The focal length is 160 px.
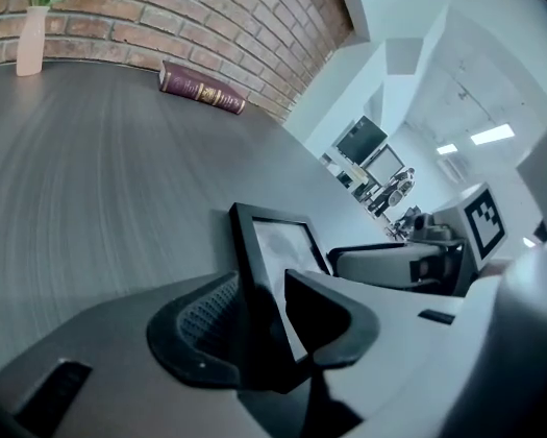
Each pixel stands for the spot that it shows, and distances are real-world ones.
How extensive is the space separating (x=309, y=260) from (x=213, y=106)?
39.6 centimetres

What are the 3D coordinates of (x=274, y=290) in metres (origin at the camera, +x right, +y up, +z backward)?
(0.001, -0.056, -0.121)

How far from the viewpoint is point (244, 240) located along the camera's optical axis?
0.430 ft

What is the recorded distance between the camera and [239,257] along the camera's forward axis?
0.426 ft

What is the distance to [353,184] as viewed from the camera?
137.5 centimetres

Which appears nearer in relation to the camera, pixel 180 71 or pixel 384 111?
pixel 180 71

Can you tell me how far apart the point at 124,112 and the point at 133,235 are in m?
0.194

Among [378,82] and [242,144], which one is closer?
[242,144]

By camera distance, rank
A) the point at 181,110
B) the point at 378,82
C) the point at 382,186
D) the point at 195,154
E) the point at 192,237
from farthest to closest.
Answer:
the point at 382,186, the point at 378,82, the point at 181,110, the point at 195,154, the point at 192,237

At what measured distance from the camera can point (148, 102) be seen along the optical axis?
0.172 meters

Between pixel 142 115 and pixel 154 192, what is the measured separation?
152 millimetres

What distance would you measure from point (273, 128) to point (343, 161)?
112.7 cm

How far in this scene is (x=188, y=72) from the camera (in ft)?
0.836

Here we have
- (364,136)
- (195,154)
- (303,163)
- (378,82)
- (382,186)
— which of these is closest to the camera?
(195,154)

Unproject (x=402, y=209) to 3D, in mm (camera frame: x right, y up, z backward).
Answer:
(3985, 193, -4159)

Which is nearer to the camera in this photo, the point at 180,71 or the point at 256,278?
the point at 256,278

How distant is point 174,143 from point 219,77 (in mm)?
479

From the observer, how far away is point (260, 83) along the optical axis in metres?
0.533

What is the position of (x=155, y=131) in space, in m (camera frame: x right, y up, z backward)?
(-0.151, 0.108, -0.151)

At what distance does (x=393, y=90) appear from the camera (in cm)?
110.8

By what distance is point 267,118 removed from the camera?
556mm

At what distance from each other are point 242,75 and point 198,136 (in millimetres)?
493

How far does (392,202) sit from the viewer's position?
3681 millimetres
